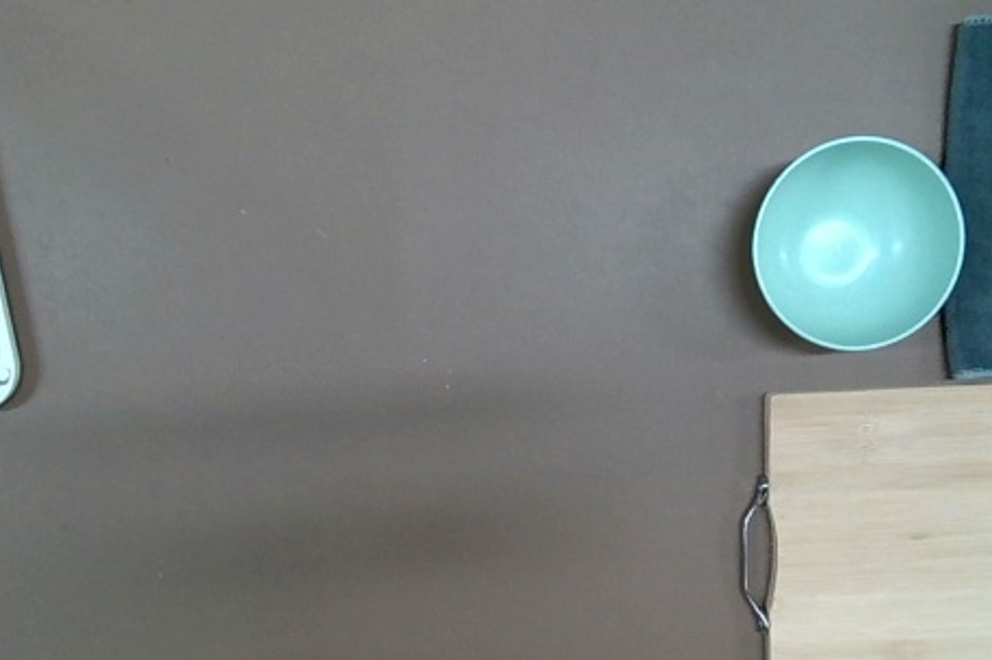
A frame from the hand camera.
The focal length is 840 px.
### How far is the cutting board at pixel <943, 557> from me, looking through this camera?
594 millimetres

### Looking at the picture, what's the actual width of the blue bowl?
131 millimetres

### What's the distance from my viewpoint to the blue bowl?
563 millimetres

